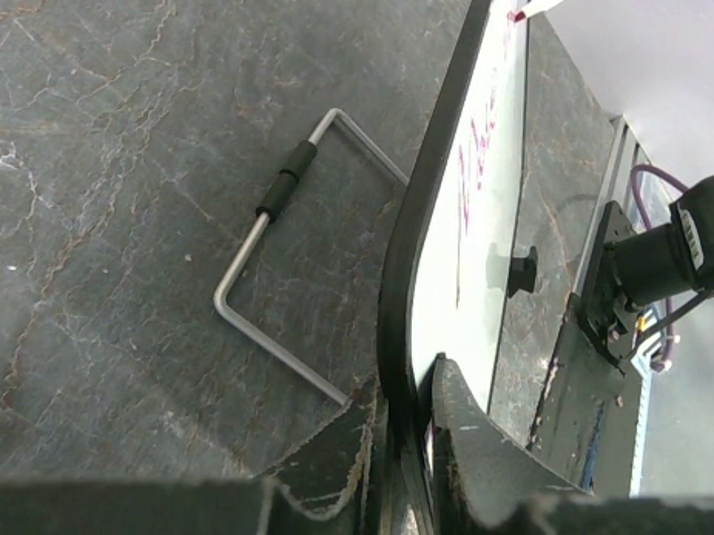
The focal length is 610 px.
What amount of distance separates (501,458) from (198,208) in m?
0.21

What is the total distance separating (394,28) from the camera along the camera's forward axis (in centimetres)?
42.9

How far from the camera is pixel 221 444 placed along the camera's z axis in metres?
0.23

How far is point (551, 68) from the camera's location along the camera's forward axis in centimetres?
63.0

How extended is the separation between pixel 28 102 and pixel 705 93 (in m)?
0.72

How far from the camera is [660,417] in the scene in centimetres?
51.4

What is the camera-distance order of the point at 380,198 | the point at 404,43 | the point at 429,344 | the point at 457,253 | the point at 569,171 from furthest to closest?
the point at 569,171 > the point at 404,43 > the point at 380,198 > the point at 457,253 > the point at 429,344

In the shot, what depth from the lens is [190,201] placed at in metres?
0.26

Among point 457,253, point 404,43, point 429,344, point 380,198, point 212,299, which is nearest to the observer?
point 429,344

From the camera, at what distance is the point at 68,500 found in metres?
0.04

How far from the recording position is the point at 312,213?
308mm

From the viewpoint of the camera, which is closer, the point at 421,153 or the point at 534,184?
the point at 421,153

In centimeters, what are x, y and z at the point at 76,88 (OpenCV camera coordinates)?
(-10.7, -6.8, 24.5)

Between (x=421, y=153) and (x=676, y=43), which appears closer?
(x=421, y=153)

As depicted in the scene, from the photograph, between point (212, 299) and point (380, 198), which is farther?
point (380, 198)

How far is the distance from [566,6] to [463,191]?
643 millimetres

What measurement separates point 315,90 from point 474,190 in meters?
0.20

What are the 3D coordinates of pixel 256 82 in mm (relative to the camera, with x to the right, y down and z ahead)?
(-50, -93, 315)

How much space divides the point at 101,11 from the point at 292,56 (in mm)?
103

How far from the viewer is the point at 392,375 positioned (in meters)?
0.11

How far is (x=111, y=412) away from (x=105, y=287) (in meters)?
0.04

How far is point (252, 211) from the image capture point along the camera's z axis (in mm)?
282

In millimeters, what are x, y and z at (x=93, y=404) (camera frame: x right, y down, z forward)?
(-86, 45, 206)
